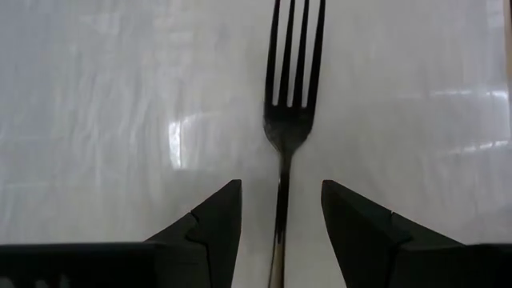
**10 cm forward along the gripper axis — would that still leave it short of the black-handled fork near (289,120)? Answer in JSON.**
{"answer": false}

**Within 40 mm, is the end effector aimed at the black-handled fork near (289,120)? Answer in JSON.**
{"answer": true}

